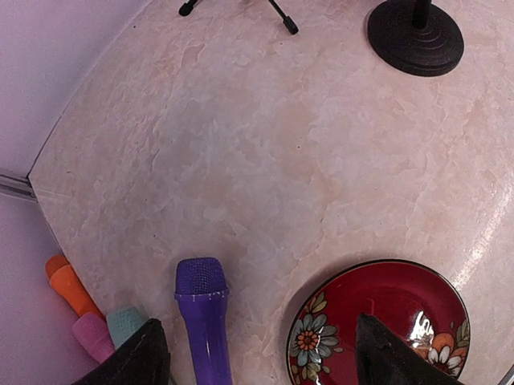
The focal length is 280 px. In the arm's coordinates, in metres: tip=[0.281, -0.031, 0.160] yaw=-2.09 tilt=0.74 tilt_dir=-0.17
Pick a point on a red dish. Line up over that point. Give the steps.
Red dish: at (404, 293)
Spot straight below the gripper: (314, 288)
Gap right in the picture ≈ 0.078 m
Gap up in the picture ≈ -0.008 m
Picture right, in the arm's axes = (cos(yaw), sin(yaw)) = (cos(-2.09), sin(-2.09)) = (-0.496, -0.868)
Picture up, in the arm's axes = (-sin(yaw), cos(yaw)) = (0.868, -0.496)
Move = gap right × picture right + gap up × picture up = 0.078 × (-0.496, -0.868) + (-0.008) × (0.868, -0.496) = (-0.046, -0.064) m
New position = tip + move = (0.281, -0.031) + (-0.046, -0.064) = (0.235, -0.095) m
Length of the move = √((-0.046)² + (-0.064)²) = 0.079 m
Lined up to begin with (within 0.02 m)? 0.079 ≥ 0.02, so no
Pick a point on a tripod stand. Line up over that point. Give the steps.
Tripod stand: at (413, 35)
Spot straight below the gripper: (314, 288)
Gap right in the picture ≈ 0.132 m
Gap up in the picture ≈ 0.241 m
Picture right, in the arm's axes = (cos(yaw), sin(yaw)) = (cos(-2.09), sin(-2.09)) = (-0.496, -0.868)
Picture up, in the arm's axes = (-sin(yaw), cos(yaw)) = (0.868, -0.496)
Move = gap right × picture right + gap up × picture up = 0.132 × (-0.496, -0.868) + 0.241 × (0.868, -0.496) = (0.144, -0.234) m
New position = tip + move = (0.281, -0.031) + (0.144, -0.234) = (0.425, -0.265) m
Length of the move = √(0.144² + (-0.234)²) = 0.275 m
Lined up to begin with (within 0.02 m)? 0.275 ≥ 0.02, so no
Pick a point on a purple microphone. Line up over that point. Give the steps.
Purple microphone: at (201, 284)
Spot straight below the gripper: (314, 288)
Gap right in the picture ≈ -0.086 m
Gap up in the picture ≈ 0.007 m
Picture right, in the arm's axes = (cos(yaw), sin(yaw)) = (cos(-2.09), sin(-2.09)) = (-0.496, -0.868)
Picture up, in the arm's axes = (-sin(yaw), cos(yaw)) = (0.868, -0.496)
Move = gap right × picture right + gap up × picture up = -0.086 × (-0.496, -0.868) + 0.007 × (0.868, -0.496) = (0.049, 0.071) m
New position = tip + move = (0.281, -0.031) + (0.049, 0.071) = (0.330, 0.040) m
Length of the move = √(0.049² + 0.071²) = 0.086 m
Lined up to begin with (within 0.02 m)? 0.086 ≥ 0.02, so no
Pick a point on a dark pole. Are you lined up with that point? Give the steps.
Dark pole: at (420, 16)
Spot straight below the gripper: (314, 288)
Gap right in the picture ≈ 0.141 m
Gap up in the picture ≈ 0.250 m
Picture right, in the arm's axes = (cos(yaw), sin(yaw)) = (cos(-2.09), sin(-2.09)) = (-0.496, -0.868)
Picture up, in the arm's axes = (-sin(yaw), cos(yaw)) = (0.868, -0.496)
Move = gap right × picture right + gap up × picture up = 0.141 × (-0.496, -0.868) + 0.250 × (0.868, -0.496) = (0.147, -0.246) m
New position = tip + move = (0.281, -0.031) + (0.147, -0.246) = (0.428, -0.277) m
Length of the move = √(0.147² + (-0.246)²) = 0.287 m
Lined up (within 0.02 m)? 0.287 ≥ 0.02, so no
